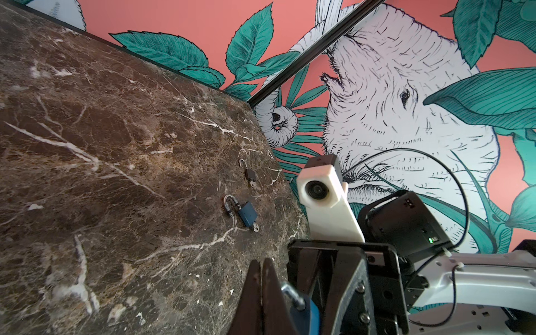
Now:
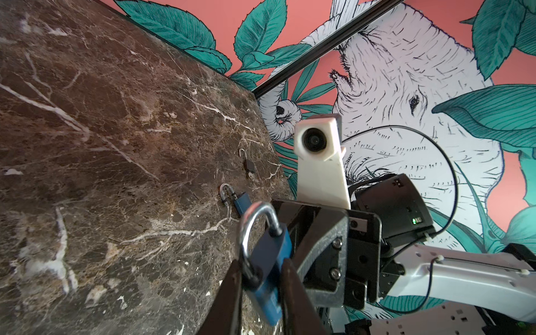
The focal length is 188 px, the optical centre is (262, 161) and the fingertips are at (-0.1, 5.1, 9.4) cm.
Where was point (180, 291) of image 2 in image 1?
[193, 303]
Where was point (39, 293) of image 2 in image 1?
[65, 316]
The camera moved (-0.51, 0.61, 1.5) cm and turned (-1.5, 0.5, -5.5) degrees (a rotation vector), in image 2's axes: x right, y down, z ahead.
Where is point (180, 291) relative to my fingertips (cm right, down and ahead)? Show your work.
Same point in image 1: (193, 303)
Lens distortion: small
Without the rotation = (193, 303) rotated by (1.5, -0.5, 5.5) degrees = (180, 289)
Disparity in y = 289 - 291 = -2 px, too small to triangulate
Estimated depth: about 23.9 cm
Right of the camera: about -10.5 cm
Down from the camera: about 15.4 cm
From the fingertips = (right, down, depth) - fingertips = (-10.5, 15.4, 23.9) - (-0.1, 5.1, 9.4) = (-10.4, 10.3, 14.5) cm
Between the fingers? no
